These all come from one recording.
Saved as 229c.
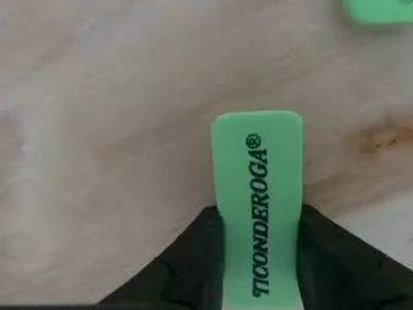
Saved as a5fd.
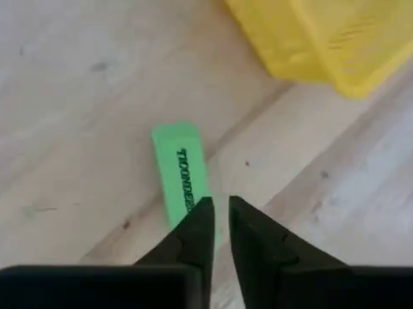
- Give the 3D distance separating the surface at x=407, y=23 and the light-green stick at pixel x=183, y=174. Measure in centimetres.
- 11.1 cm.
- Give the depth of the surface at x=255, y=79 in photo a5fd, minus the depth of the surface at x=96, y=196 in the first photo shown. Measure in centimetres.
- 3.4 cm.
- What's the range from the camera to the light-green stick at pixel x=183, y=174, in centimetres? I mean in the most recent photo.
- 13.0 cm.
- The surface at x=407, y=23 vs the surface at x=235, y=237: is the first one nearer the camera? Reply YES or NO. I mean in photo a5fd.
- NO.
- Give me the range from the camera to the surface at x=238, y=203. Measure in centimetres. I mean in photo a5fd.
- 9.9 cm.
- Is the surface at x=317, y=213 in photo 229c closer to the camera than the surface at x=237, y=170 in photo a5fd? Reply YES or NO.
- YES.
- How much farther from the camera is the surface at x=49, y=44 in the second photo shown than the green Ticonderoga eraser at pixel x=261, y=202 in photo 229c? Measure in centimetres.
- 2.2 cm.
